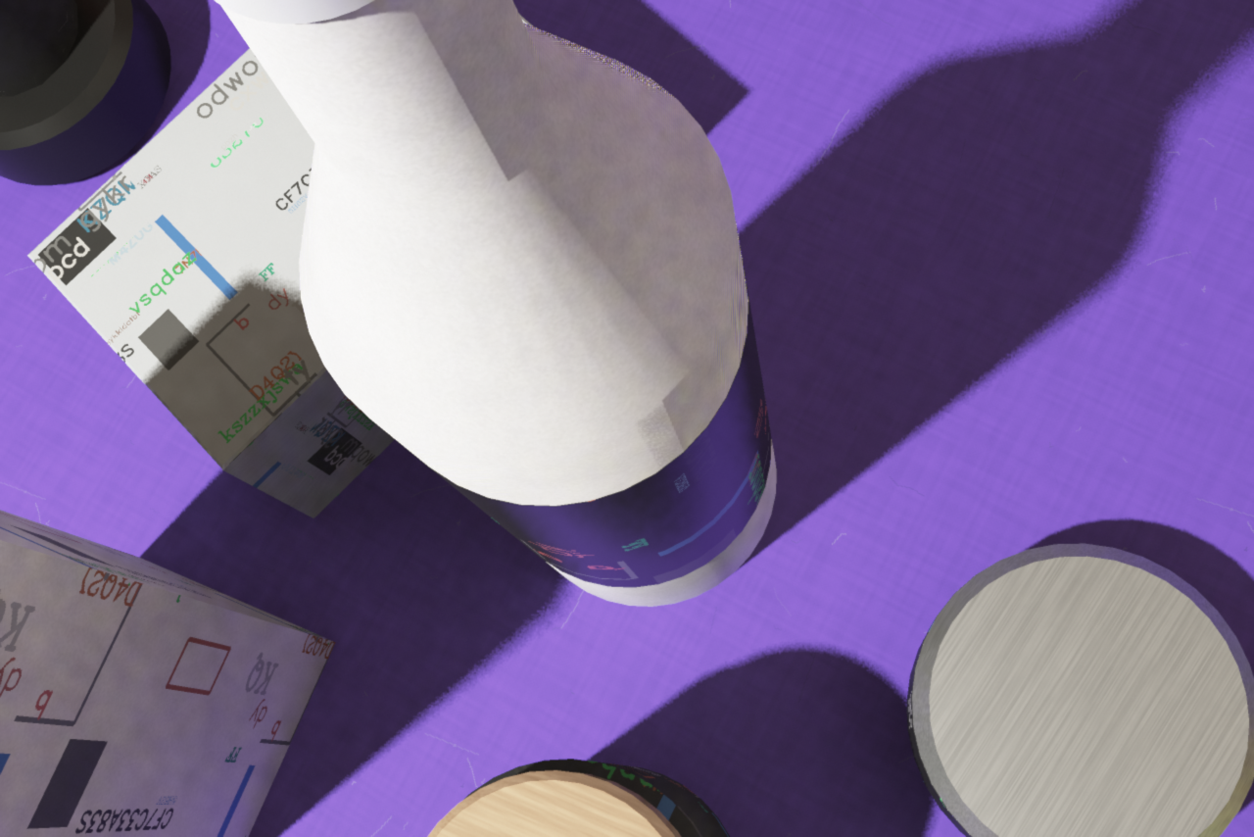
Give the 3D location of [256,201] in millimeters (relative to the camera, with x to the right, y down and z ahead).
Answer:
(-101, -59, 382)

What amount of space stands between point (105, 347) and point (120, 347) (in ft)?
0.276

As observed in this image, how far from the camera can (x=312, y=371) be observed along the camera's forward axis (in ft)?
1.205

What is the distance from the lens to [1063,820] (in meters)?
0.346

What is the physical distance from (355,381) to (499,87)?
0.075m

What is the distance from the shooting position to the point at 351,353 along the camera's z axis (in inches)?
8.84

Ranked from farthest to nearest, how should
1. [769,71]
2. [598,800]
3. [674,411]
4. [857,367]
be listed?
1. [769,71]
2. [857,367]
3. [598,800]
4. [674,411]

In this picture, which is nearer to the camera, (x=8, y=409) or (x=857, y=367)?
(x=857, y=367)

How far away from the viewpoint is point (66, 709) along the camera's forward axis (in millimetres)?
289

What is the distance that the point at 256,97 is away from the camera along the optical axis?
1.281 feet

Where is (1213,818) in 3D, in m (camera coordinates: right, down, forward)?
(0.142, 0.097, 0.341)

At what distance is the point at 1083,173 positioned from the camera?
42.4 centimetres

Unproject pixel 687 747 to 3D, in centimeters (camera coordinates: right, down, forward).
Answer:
(1.7, 9.3, 39.7)

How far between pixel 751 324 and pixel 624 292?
7.4cm

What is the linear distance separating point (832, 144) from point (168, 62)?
22.2 centimetres

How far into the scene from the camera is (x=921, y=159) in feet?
1.417

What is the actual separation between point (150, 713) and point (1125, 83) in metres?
0.329

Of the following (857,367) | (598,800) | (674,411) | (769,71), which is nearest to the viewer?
(674,411)

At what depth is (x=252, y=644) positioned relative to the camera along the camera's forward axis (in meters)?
0.363

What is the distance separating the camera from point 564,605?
41.2 cm

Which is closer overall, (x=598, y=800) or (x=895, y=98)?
(x=598, y=800)

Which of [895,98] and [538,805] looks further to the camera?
[895,98]

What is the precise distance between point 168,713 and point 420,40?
228mm
